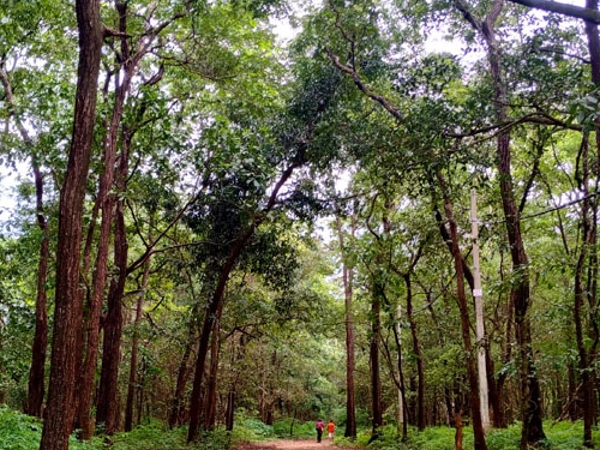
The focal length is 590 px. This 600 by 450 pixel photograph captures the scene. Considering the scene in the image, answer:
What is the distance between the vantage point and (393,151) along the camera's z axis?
9.68m

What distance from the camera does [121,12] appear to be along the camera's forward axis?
38.5 feet

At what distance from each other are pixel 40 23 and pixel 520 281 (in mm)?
11319

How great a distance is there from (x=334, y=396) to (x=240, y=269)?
1268 inches

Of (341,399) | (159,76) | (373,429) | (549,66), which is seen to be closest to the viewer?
(549,66)

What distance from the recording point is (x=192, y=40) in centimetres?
1249

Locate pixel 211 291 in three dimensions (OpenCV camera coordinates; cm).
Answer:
(-306, 229, 1988)

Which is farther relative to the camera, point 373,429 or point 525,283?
point 373,429

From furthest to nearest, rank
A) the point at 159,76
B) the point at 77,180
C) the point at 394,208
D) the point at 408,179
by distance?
the point at 394,208 > the point at 159,76 > the point at 408,179 > the point at 77,180

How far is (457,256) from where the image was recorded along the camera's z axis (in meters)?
12.8

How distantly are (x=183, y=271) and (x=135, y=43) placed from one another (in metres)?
10.5

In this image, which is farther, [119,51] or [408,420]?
[408,420]

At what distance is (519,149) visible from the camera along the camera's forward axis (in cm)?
1607

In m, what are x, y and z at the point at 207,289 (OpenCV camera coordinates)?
(-3.23, 2.25, 19.92)

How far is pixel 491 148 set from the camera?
37.4ft

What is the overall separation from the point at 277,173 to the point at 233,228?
7.28 feet

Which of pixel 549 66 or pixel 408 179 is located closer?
pixel 549 66

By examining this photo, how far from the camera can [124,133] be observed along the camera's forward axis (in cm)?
1415

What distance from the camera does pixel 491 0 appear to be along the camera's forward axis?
13.0 m

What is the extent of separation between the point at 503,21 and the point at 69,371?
1156cm

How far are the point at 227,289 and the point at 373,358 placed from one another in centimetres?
587

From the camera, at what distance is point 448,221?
12.8 meters

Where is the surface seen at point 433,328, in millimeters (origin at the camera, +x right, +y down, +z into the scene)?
(5806, 4568, 26009)
